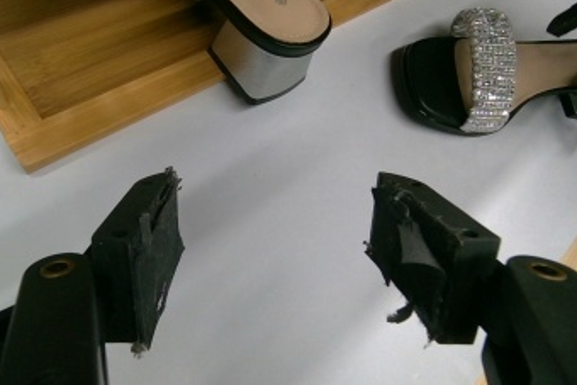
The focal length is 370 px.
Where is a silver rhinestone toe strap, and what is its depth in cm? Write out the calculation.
Position in the image: (482, 24)
Opposite edges: (481, 10), (492, 131)
Span in pixels = sqrt((492 - 481)**2 + (131 - 10)**2) = 121 px
True span ~ 9.3 cm
Depth = focal length * true span / span in pixels = 370 * 9.3 / 121 = 28.4 cm
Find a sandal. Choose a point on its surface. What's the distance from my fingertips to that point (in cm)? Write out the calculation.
Where the fingertips would meet: pixel (279, 202), depth ~ 11.2 cm
Sandal: pixel (467, 97), depth ~ 26.8 cm
Forward = object depth - fingertip depth = 26.8 - 11.2 = 15.6 cm
Right of the fingertips ~ 15.3 cm
Down from the fingertips ~ -6.8 cm
Straight-line distance = sqrt(forward**2 + right**2 + down**2) = sqrt(15.6**2 + 15.3**2 + (-6.8)**2) = 22.9 cm
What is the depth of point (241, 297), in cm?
20.0
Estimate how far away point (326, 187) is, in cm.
23.9
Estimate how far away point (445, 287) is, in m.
0.073
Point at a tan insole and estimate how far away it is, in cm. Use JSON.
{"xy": [277, 2], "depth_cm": 20.1}
